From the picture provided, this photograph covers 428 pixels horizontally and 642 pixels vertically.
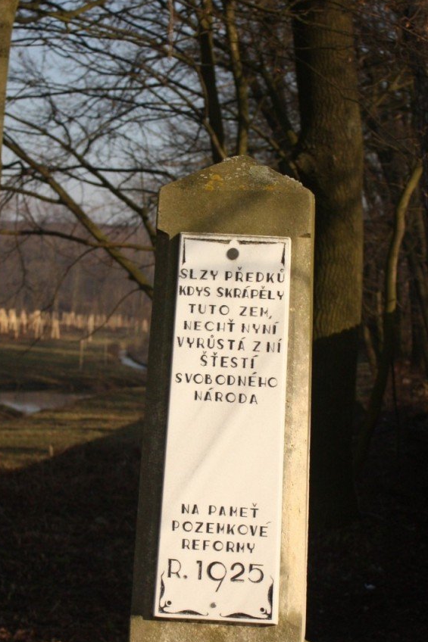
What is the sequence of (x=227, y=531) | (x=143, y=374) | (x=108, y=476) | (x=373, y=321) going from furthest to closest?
(x=143, y=374) > (x=373, y=321) > (x=108, y=476) > (x=227, y=531)

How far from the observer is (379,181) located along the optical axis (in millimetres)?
16021

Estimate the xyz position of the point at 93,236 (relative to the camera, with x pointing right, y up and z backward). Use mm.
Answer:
(-1206, 844, -11393)

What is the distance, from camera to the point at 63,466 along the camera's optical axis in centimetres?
1486

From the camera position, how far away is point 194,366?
3.50 metres

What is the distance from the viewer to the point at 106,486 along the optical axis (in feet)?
44.5

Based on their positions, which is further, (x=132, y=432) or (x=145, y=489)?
(x=132, y=432)

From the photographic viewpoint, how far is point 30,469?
14676 mm

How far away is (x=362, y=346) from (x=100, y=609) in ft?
74.9

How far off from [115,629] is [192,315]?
218 inches

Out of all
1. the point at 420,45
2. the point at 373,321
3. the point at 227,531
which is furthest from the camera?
the point at 373,321

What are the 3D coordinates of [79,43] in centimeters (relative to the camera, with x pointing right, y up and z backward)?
(-130, 267, -1104)

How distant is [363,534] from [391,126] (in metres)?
7.42

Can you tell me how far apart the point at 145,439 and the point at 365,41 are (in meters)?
8.29

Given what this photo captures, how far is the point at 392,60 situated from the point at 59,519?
573cm

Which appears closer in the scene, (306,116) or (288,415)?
(288,415)

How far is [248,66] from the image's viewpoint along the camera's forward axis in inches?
478

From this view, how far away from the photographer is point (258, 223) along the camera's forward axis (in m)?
3.58

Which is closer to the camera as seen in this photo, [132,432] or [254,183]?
[254,183]

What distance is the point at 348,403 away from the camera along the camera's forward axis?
11.2 metres

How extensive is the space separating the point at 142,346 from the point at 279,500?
6058 centimetres

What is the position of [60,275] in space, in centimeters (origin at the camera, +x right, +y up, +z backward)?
(-162, 48, -1199)

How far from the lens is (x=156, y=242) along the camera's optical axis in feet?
12.2
